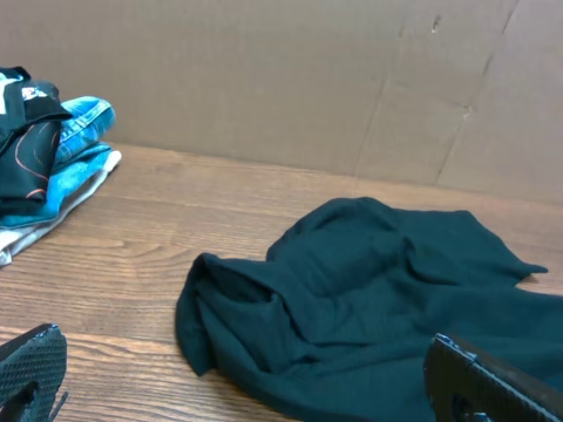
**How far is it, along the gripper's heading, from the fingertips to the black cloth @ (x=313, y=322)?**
Around 7.0 inches forward.

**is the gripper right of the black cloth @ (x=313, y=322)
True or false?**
false

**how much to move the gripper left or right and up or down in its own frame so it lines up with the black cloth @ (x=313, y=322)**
It's 2.2 inches right and 6.1 inches down in the gripper's frame.

